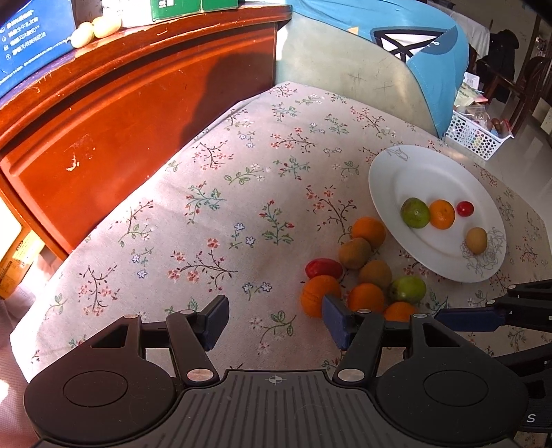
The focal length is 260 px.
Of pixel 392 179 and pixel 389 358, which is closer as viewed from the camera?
pixel 389 358

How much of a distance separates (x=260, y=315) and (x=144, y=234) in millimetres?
137

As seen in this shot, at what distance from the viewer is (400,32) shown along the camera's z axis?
253 mm

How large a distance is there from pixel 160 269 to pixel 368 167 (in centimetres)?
25.9

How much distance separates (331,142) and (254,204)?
5.64 inches

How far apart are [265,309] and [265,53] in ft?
1.286

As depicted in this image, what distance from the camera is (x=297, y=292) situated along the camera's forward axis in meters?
0.206

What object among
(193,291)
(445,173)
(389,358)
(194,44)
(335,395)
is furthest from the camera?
(445,173)

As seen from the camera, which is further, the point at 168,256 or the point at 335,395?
the point at 168,256

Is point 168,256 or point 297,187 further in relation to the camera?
point 297,187

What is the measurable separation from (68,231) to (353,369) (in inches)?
11.15

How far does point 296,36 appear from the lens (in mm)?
342

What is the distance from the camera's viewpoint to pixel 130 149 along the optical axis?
236 millimetres

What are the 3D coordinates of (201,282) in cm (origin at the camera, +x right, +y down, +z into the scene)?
(-6.2, 3.7, 20.5)

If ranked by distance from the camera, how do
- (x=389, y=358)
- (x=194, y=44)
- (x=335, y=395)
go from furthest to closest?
(x=194, y=44), (x=389, y=358), (x=335, y=395)

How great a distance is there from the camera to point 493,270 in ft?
0.674

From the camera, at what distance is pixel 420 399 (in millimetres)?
44

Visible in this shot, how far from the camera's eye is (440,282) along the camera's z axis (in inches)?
8.39

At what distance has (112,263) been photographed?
20.7cm

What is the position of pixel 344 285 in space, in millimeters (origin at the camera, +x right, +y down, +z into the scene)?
(57, 40, 211)

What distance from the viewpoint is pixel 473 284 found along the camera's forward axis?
0.694 ft

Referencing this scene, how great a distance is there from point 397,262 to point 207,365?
0.688 ft

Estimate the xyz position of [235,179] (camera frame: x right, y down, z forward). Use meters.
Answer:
(-0.046, -0.065, 0.275)
